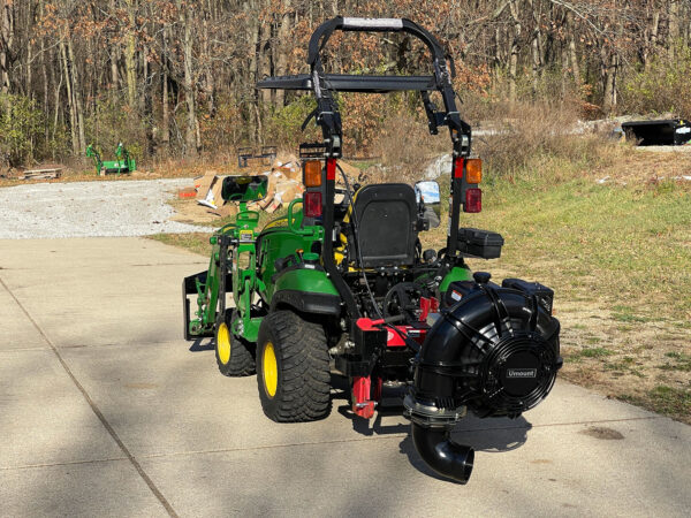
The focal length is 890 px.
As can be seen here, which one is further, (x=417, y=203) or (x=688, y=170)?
(x=688, y=170)

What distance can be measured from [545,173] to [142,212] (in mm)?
9050

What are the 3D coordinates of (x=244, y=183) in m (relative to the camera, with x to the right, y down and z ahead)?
(-0.80, -0.60, 7.11)

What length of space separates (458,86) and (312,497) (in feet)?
77.8

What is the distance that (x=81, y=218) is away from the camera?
19.6 meters

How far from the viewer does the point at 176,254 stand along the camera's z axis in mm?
13750

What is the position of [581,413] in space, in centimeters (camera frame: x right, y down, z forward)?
(150, 99, 567)

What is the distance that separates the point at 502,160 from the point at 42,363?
43.6ft

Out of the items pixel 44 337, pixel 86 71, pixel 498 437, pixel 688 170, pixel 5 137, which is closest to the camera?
pixel 498 437

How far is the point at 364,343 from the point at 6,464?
6.59 feet

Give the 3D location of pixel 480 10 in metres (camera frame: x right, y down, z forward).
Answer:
(4.85, -8.90, 31.94)

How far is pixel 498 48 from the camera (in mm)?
40969

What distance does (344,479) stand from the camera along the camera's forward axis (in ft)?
14.9

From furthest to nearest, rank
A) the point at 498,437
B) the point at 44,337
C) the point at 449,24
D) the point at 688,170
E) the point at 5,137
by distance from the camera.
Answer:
the point at 5,137 → the point at 449,24 → the point at 688,170 → the point at 44,337 → the point at 498,437

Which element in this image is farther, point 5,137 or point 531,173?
point 5,137

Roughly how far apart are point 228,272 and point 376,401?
2.29 m

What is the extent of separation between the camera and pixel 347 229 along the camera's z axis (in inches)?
211

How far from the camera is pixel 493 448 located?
5.03 metres

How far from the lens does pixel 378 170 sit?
1950 centimetres

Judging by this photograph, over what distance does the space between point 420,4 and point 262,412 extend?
24.1 metres

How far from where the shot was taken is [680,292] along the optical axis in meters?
9.51

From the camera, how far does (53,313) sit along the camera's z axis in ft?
29.3

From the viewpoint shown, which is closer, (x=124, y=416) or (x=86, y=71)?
(x=124, y=416)
